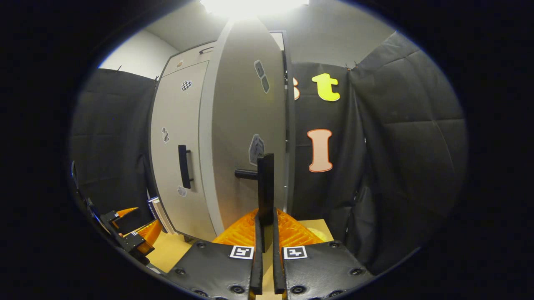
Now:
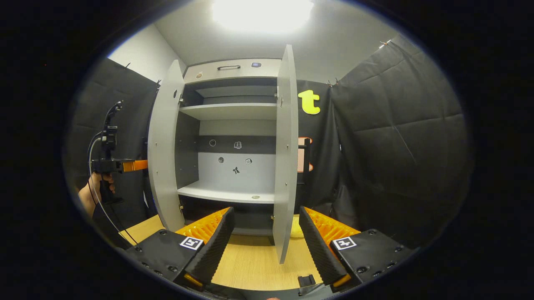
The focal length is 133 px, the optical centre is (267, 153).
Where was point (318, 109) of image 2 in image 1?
[337, 95]
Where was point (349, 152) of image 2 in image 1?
[376, 149]
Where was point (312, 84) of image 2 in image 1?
[327, 67]
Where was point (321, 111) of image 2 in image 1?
[340, 98]
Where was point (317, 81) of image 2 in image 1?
[333, 64]
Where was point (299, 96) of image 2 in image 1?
[313, 79]
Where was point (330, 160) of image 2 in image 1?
[353, 157]
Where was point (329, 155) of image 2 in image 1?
[352, 151]
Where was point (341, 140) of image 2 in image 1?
[367, 134]
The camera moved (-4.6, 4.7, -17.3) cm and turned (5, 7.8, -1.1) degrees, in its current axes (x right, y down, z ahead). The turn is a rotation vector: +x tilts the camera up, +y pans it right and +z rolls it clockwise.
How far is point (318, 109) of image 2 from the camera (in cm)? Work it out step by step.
Same point in image 1: (337, 95)
Lens distortion: too large to triangulate
Depth ≈ 103.1 cm
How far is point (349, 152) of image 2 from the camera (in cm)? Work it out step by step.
Same point in image 1: (376, 149)
Lens distortion: too large to triangulate
Depth ≈ 84.3 cm
